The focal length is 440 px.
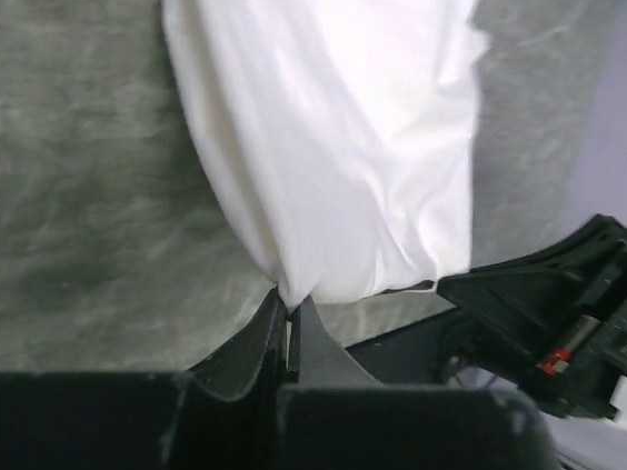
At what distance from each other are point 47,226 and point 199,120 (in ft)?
0.245

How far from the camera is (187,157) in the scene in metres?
0.209

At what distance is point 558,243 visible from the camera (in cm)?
30.3

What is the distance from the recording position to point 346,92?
0.253 metres

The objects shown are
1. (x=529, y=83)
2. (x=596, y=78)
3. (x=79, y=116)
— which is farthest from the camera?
(x=596, y=78)

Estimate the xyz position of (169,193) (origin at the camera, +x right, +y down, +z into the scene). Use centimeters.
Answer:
(-6.8, -1.9, 20.6)

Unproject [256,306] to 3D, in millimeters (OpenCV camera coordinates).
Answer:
(-35, 44, 265)

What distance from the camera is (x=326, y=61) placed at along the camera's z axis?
242mm

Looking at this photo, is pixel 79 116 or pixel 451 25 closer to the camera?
pixel 79 116

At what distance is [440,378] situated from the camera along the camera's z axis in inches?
19.04

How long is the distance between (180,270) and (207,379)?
0.510 ft

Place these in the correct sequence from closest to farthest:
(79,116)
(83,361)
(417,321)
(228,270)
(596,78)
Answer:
(79,116) → (83,361) → (228,270) → (417,321) → (596,78)

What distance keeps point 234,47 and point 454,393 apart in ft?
0.622

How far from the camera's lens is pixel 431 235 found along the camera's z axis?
303mm

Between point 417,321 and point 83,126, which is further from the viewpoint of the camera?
point 417,321

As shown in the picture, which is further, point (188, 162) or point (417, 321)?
point (417, 321)

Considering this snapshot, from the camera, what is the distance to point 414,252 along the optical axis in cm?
29.0

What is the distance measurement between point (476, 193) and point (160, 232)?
1.131ft

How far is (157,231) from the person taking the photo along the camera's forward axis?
206 millimetres

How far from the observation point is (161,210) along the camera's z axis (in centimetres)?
20.6

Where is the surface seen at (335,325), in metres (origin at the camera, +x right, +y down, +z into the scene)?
(0.016, 0.069, 0.330)

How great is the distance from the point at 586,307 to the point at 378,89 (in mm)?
194

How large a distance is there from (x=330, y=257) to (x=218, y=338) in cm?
8.3
